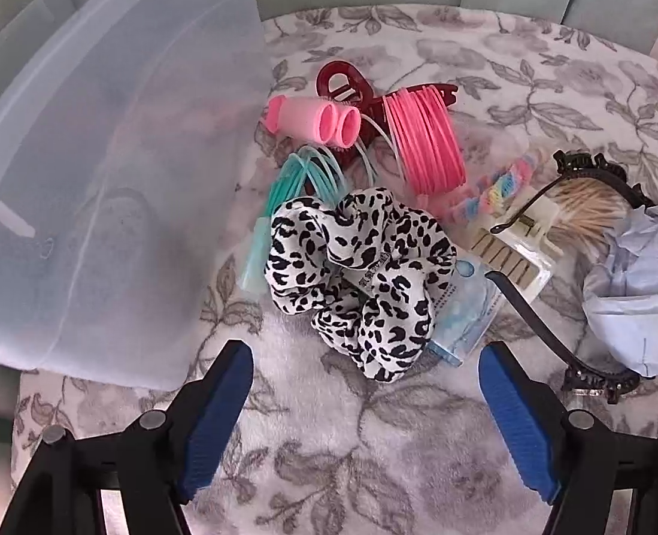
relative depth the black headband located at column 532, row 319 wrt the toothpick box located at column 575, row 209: -3 centimeters.
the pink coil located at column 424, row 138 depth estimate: 17 centimeters.
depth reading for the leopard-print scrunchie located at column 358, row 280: 17 centimeters.
